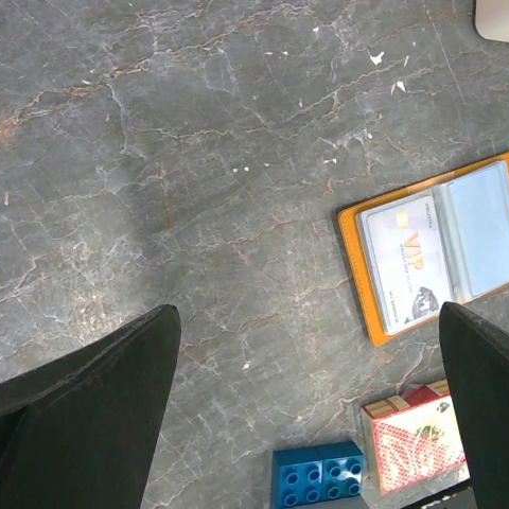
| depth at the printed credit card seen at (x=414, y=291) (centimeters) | 33.5 |
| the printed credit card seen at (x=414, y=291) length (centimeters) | 8.9 |
